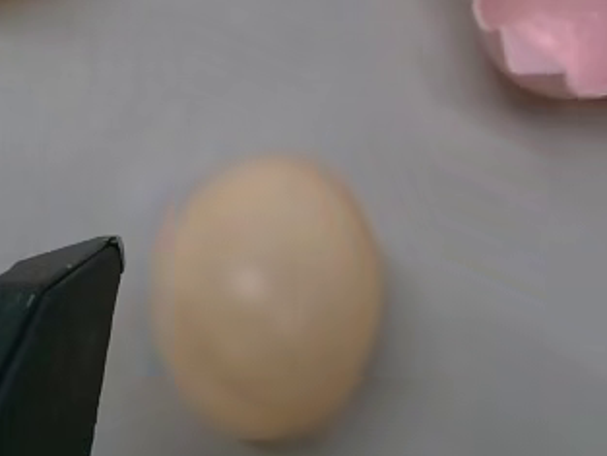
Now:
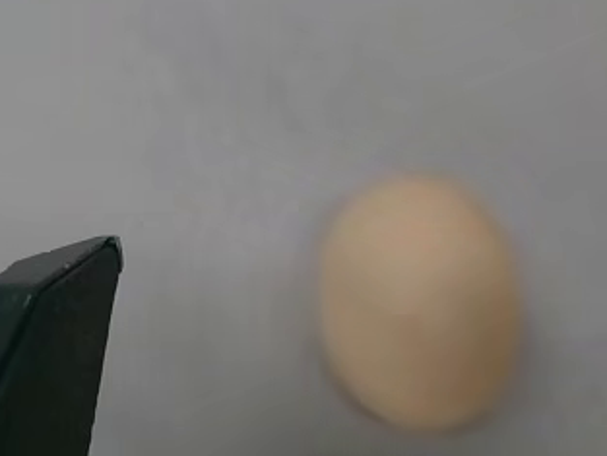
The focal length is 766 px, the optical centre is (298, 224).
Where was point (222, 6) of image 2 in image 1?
out of view
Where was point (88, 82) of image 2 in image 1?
out of view
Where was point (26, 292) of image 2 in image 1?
on the gripper
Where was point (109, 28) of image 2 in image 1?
out of view
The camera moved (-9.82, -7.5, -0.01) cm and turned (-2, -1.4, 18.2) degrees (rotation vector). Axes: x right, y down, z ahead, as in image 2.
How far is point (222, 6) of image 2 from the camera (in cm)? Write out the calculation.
In image 1: out of view, so can't triangulate
Depth by eye ≈ 21.2 cm
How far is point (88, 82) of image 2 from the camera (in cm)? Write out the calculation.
In image 1: out of view, so can't triangulate
Depth by eye ≈ 20.0 cm
